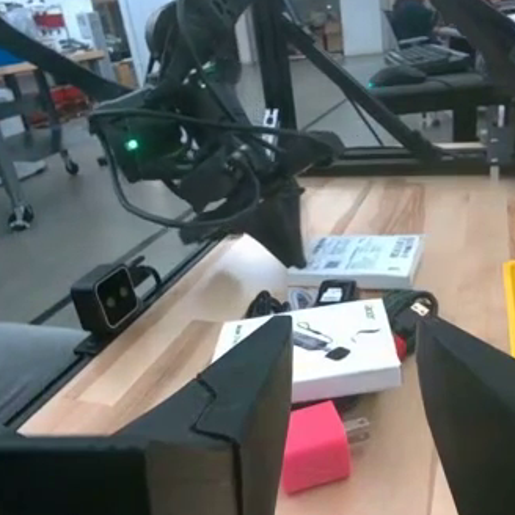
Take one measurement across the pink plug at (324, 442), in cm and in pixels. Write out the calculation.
Actual size ≈ 4.3 cm
Endpoints: (318, 484), (331, 402)
Size in the image = √((331 − 318)² + (484 − 402)²) = 83 px
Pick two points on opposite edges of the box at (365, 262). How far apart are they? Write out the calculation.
Actual size ≈ 10.6 cm
Endpoints: (308, 262), (418, 262)
Size in the image = 418 − 308 = 110 px
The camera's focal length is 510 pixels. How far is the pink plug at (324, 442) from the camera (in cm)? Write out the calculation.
Depth = focal length × actual size / size in the image = 510 × 4.3 / 83 = 26.4 cm
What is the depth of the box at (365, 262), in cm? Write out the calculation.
Depth = focal length × actual size / size in the image = 510 × 10.6 / 110 = 49.1 cm
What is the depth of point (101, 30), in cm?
432.7
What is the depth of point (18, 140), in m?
3.74
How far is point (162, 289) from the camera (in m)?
0.51
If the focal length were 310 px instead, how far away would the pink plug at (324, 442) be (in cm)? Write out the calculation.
Depth = focal length × actual size / size in the image = 310 × 4.3 / 83 = 16.1 cm
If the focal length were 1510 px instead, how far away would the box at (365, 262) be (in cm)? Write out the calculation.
Depth = focal length × actual size / size in the image = 1510 × 10.6 / 110 = 145.5 cm
